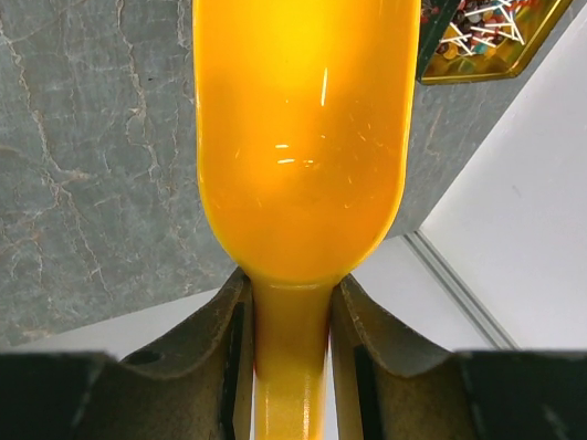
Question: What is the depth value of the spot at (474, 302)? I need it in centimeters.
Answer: 78.7

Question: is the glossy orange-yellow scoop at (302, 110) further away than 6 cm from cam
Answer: Yes.

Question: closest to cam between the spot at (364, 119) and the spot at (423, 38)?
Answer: spot at (364, 119)

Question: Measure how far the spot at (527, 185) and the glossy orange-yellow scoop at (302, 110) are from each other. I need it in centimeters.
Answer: 67.4

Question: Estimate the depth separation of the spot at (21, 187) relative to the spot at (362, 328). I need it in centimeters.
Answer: 24.6

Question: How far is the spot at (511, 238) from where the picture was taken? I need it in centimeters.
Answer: 71.4

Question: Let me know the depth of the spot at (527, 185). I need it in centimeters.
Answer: 67.3

